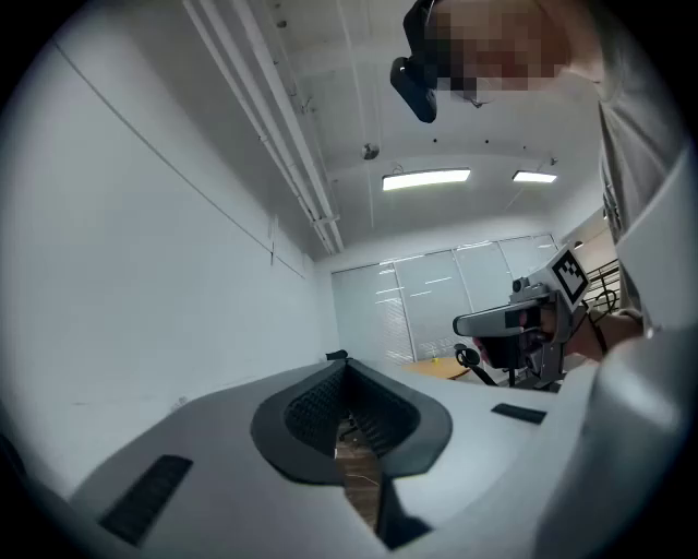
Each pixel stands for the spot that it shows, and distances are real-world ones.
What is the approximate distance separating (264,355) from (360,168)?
2.656 meters

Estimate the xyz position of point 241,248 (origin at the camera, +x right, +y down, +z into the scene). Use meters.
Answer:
(-0.761, -0.227, 1.050)

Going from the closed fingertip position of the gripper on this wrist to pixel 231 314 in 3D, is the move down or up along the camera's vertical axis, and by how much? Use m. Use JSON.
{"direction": "down", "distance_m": 0.155}

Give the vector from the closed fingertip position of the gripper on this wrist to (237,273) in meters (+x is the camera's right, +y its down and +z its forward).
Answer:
(-0.739, -0.096, 0.859)

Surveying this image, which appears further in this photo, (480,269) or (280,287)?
(480,269)

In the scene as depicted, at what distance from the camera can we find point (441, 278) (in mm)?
2410

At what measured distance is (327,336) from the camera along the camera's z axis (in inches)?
93.20

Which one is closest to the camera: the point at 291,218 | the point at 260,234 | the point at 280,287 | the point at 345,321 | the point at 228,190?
the point at 228,190

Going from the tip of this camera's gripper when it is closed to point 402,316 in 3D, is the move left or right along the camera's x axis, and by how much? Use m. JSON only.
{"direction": "right", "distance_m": 0.806}

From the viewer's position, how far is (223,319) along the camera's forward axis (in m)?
0.775

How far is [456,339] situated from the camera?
6.854 ft

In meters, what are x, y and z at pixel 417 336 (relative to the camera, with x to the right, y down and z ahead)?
(0.997, 0.820, 2.200)

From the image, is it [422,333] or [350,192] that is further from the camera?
[350,192]

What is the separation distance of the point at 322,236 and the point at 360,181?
45.70 inches

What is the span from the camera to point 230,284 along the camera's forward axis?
892 mm

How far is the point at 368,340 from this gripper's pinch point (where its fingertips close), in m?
2.363

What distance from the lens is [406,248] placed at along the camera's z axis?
8.701 ft

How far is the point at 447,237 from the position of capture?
2.588 meters

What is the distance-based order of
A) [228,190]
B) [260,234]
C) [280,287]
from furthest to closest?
[280,287] → [260,234] → [228,190]

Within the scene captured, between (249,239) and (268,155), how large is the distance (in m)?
1.323

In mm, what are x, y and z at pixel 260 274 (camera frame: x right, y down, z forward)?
(-707, -44, 1234)

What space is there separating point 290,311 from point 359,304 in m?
1.163

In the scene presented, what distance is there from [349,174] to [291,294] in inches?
78.63

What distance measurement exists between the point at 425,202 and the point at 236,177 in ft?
10.214

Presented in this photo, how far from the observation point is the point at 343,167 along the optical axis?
7.296 ft

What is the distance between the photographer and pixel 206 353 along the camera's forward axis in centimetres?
61.2
